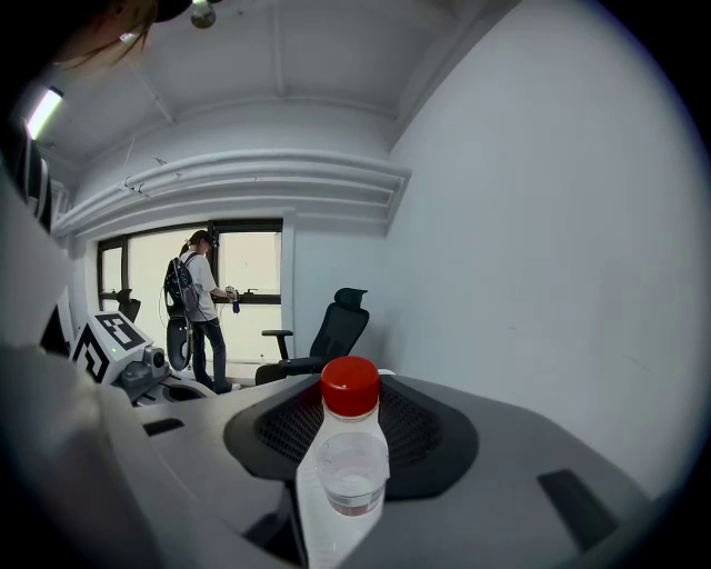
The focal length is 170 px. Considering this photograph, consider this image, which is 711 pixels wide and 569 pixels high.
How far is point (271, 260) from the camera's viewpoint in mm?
1716

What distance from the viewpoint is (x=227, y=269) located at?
1.643 m

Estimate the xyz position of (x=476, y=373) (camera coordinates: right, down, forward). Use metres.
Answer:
(0.562, 0.378, 0.621)

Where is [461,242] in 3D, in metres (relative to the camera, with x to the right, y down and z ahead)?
(0.545, -0.243, 0.741)

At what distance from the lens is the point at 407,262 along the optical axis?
125.2 cm

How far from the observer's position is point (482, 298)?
626 mm

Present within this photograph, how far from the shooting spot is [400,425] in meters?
0.074

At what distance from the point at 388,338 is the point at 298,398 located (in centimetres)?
156.2

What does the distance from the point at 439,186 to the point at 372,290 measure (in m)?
1.086

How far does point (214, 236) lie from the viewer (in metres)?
1.518

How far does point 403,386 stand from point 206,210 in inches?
84.94

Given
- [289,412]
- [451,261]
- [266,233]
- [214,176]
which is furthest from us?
[266,233]

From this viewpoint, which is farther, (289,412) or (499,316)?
(499,316)

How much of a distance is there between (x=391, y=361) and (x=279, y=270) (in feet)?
4.835

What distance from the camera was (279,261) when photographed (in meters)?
1.724

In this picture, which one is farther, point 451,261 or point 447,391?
point 451,261

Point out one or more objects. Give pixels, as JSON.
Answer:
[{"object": "bottle", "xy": [353, 441]}]

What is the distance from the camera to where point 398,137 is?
4.149 feet
